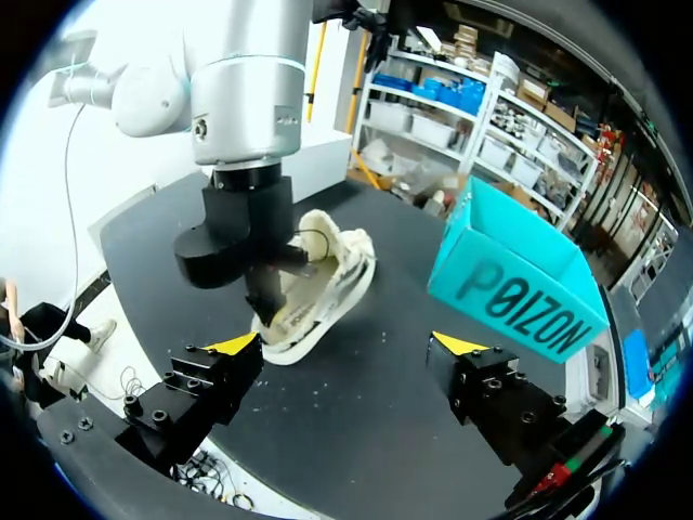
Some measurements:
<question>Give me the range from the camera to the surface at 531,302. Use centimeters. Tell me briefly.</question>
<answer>The estimated depth of the surface at 531,302 from the camera is 28.7 cm.</answer>
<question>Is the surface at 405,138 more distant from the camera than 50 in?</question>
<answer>yes</answer>
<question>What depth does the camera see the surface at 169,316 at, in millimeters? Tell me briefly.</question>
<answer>The depth of the surface at 169,316 is 273 mm.</answer>
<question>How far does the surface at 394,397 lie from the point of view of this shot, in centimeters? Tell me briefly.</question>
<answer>The distance from the camera to the surface at 394,397 is 25.9 cm.</answer>
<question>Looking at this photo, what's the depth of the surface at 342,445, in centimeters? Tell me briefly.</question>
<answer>The z-distance from the camera to the surface at 342,445 is 20.4 cm.</answer>
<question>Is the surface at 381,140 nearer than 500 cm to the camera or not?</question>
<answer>yes</answer>
